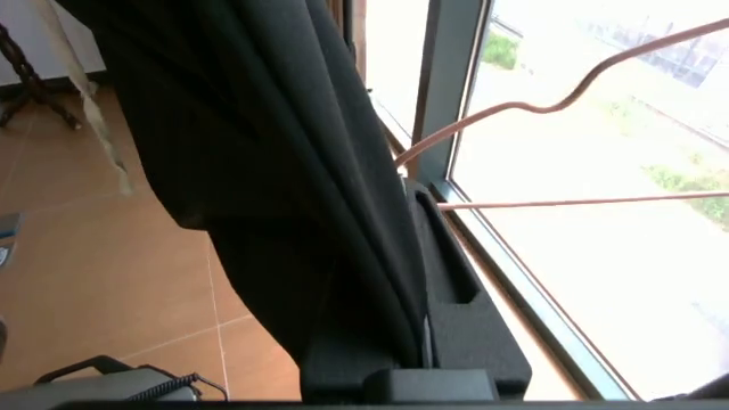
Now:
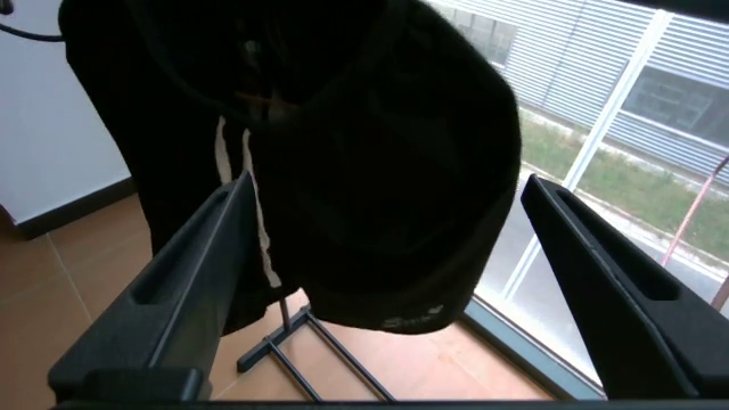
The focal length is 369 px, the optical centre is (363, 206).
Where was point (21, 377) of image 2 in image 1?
[145, 241]
